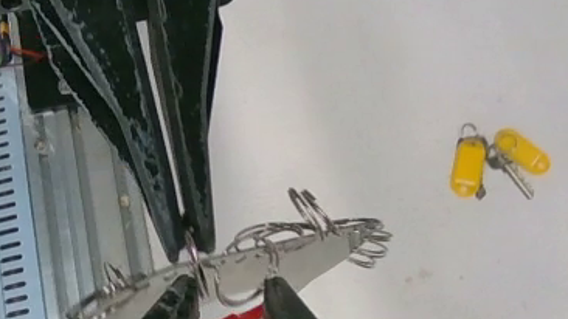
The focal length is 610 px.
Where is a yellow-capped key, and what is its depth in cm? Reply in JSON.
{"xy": [511, 143], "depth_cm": 48.7}
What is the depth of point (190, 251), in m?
0.165
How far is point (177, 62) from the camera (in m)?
0.136
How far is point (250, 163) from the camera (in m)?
0.493
